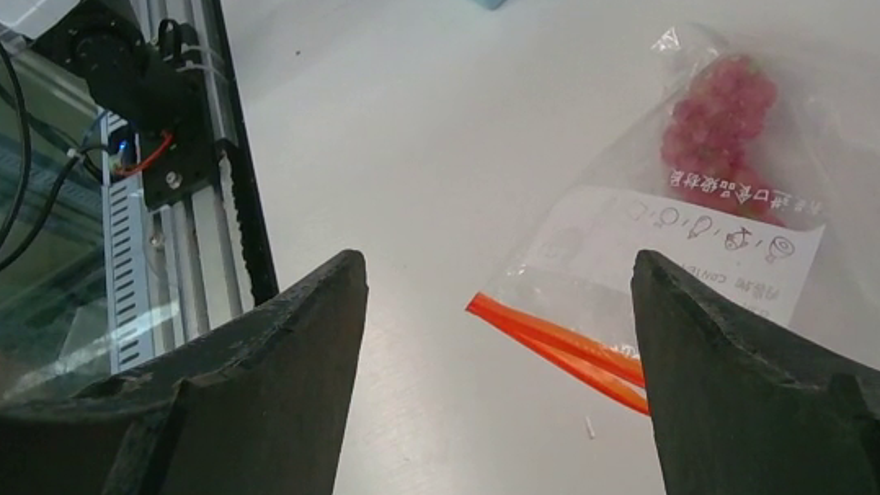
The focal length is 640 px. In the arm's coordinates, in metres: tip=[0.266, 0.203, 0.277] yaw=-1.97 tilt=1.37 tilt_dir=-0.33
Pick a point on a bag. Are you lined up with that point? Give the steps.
Bag: at (848, 203)
Spot straight below the gripper: (610, 382)
Error right in the image ≈ 0.142 m
Error up in the image ≈ 0.117 m
Image right, in the arm's axes = (cos(yaw), sin(yaw)) = (cos(-1.97), sin(-1.97)) = (-0.389, -0.921)
Image up, in the arm's axes = (-sin(yaw), cos(yaw)) = (0.921, -0.389)
Move = error right × image right + error up × image up = 0.142 × (-0.389, -0.921) + 0.117 × (0.921, -0.389) = (0.053, -0.176) m
Goal = tip + move = (0.266, 0.203) + (0.053, -0.176) = (0.319, 0.027) m
Length of the move = √(0.053² + (-0.176)²) = 0.184 m
Lined up (within 0.02 m)? 0.184 ≥ 0.02, so no
